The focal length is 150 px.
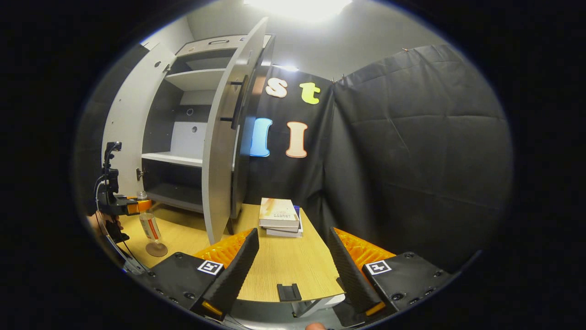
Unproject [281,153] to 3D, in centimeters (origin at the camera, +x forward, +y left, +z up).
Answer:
(103.9, 8.1, 12.3)

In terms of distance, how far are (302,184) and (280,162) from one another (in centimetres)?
27.8

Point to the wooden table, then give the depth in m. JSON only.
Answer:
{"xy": [284, 261], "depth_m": 0.422}

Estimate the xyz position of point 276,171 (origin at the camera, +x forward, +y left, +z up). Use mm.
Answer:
(1040, 117, -27)

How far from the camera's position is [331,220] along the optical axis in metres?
1.018

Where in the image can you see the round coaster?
(156, 250)

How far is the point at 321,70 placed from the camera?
3.907 feet

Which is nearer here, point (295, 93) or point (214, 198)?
point (214, 198)

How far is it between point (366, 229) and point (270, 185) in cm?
73.8

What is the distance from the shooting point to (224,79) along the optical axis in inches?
8.88

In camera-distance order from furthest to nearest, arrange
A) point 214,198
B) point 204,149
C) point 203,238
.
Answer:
point 203,238 → point 214,198 → point 204,149

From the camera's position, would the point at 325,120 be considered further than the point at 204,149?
Yes

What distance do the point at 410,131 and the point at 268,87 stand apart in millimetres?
1020

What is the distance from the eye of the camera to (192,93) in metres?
0.647

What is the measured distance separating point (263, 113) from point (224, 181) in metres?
0.743

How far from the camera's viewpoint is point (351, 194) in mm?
899

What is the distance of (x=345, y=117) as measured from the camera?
101.5 centimetres

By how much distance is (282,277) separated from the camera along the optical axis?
33.7cm

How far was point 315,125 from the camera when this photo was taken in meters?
1.151
